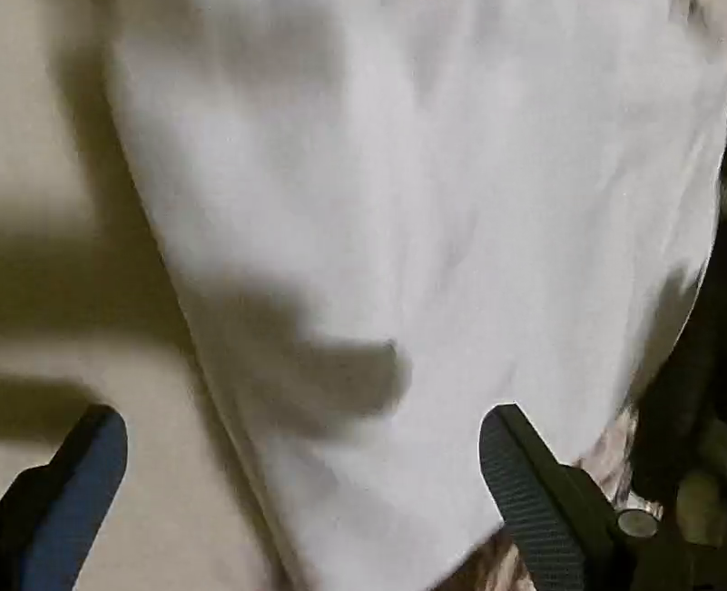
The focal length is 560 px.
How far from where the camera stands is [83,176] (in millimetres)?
101

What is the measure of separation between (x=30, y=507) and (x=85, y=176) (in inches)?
2.60

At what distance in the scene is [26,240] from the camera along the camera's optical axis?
96mm

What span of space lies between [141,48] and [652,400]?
0.403m

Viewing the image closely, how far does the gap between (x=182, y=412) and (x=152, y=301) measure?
0.031 meters

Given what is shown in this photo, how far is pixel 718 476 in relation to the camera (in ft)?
1.199

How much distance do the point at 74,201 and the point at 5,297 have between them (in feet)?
0.082

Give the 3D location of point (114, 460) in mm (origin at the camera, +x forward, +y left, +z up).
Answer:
(107, 53, -37)

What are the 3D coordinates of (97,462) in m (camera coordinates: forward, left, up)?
(0.096, 0.051, -0.034)

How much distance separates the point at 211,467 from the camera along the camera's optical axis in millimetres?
142

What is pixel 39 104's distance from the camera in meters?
0.088

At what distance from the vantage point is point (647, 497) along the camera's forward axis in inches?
16.35

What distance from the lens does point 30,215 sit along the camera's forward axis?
95 mm

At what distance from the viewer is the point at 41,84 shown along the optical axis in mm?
87

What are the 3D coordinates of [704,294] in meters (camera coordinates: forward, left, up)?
(0.326, -0.234, -0.004)

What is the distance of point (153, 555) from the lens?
0.445 ft
